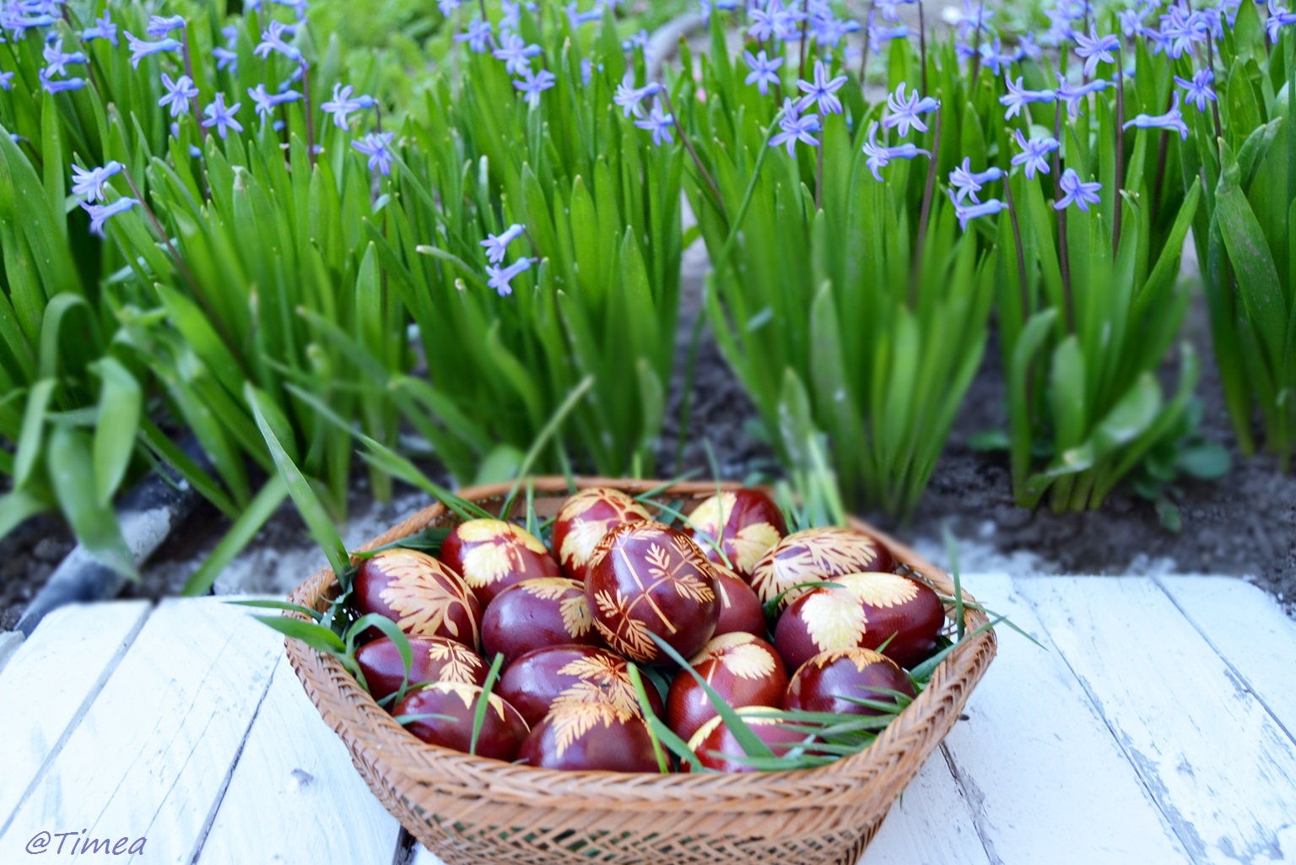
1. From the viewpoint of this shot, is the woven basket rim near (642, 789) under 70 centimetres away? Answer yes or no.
Yes.
